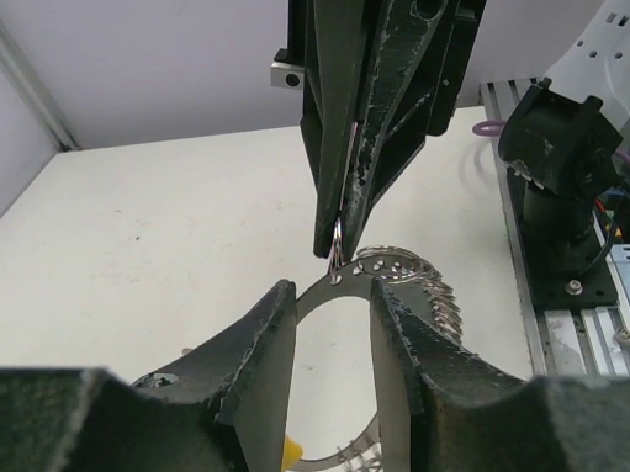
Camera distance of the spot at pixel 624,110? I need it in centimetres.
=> 37 cm
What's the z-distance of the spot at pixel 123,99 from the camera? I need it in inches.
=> 32 in
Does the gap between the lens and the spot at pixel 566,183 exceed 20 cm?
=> yes
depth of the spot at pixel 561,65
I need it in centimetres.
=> 38 cm
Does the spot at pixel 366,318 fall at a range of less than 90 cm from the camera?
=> yes
